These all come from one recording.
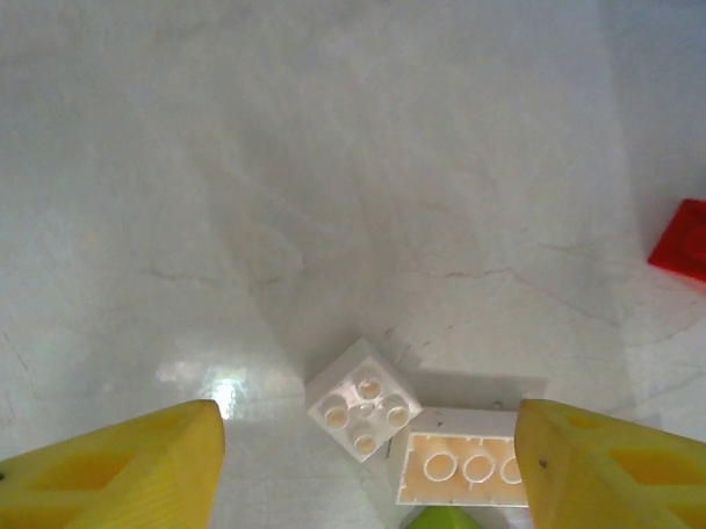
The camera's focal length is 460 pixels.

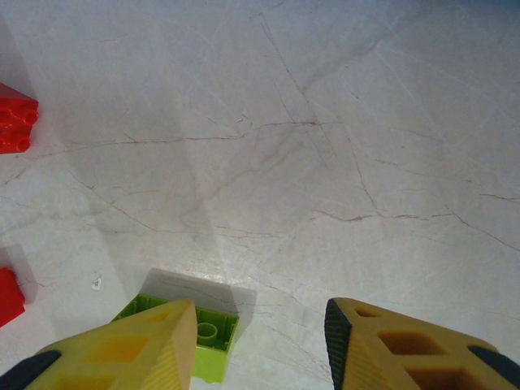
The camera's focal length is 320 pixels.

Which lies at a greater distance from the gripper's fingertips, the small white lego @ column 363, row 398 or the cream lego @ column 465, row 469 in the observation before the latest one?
cream lego
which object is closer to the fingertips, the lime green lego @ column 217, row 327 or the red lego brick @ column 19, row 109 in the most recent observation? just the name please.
lime green lego
